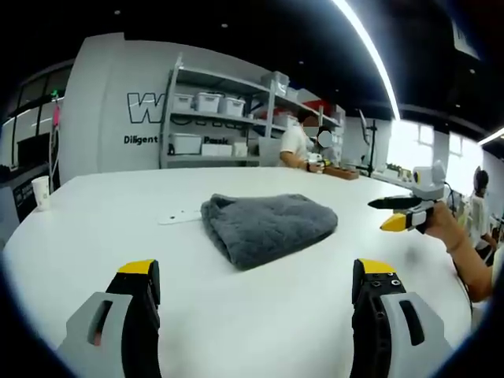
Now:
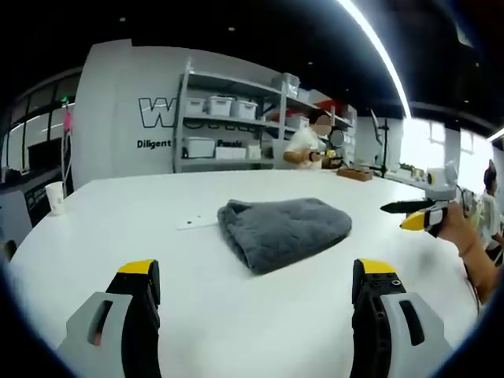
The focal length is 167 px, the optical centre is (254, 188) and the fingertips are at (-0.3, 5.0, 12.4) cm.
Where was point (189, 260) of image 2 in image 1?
[171, 255]
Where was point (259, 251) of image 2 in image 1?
[242, 246]
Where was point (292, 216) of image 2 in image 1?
[276, 212]
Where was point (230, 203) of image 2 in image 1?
[213, 197]
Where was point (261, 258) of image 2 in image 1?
[243, 254]
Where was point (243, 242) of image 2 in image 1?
[226, 237]
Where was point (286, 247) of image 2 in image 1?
[270, 243]
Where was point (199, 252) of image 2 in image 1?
[181, 247]
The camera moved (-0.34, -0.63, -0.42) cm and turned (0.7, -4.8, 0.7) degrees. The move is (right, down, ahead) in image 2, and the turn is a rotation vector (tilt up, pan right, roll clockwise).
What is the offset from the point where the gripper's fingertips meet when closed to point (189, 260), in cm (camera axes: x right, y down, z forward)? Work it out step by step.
Match in image 1: (171, 255)
Lens distortion: too large to triangulate
Estimated depth ~ 21.7 cm
Right of the camera ~ -9.7 cm
Down from the camera ~ 10.6 cm
From the fingertips = (right, down, depth) - fingertips = (-9.7, 10.6, 21.7) - (-0.3, 5.0, 12.4) = (-9.4, 5.6, 9.3) cm
Is that point where the fingertips would close? no
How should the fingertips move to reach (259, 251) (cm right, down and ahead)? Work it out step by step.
Match in image 1: (242, 246)
Lens distortion: small
Corrected for the turn = (242, 246) rotated by (-0.7, 4.8, -0.7) degrees = (257, 248)
Parallax in y = 248 - 251 = -3 px, too small to triangulate
Estimated depth ~ 20.9 cm
Right of the camera ~ 0.6 cm
Down from the camera ~ 8.3 cm
From the fingertips = (right, down, depth) - fingertips = (0.6, 8.3, 20.9) - (-0.3, 5.0, 12.4) = (0.9, 3.3, 8.5) cm
Is that point where the fingertips would close? no
